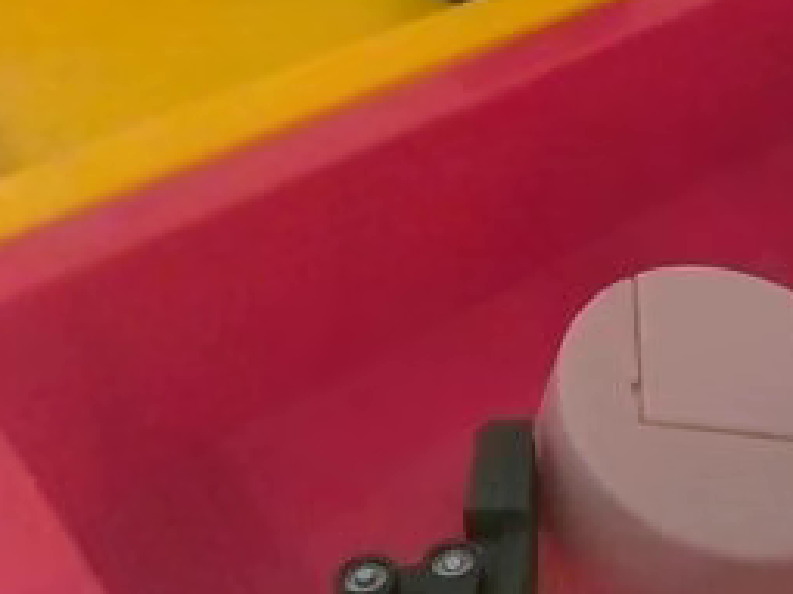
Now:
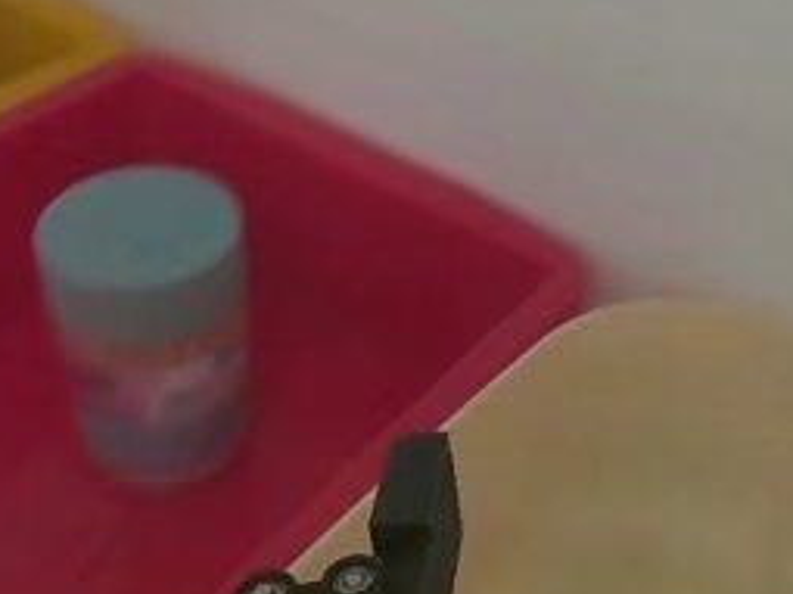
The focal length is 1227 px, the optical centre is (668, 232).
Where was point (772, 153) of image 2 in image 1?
out of view
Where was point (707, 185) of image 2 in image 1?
out of view
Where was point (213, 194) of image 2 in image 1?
out of view
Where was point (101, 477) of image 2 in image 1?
hidden
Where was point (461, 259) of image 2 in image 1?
out of view
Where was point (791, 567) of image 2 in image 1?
out of view
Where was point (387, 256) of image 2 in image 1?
out of view
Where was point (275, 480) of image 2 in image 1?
out of view
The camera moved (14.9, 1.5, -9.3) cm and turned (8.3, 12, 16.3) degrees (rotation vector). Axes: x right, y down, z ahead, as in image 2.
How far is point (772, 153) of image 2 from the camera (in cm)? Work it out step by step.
Same point in image 1: out of view, so can't triangulate
Depth by eye ~ 31.8 cm
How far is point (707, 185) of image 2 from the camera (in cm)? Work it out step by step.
Same point in image 1: out of view, so can't triangulate
Depth by eye ~ 33.2 cm
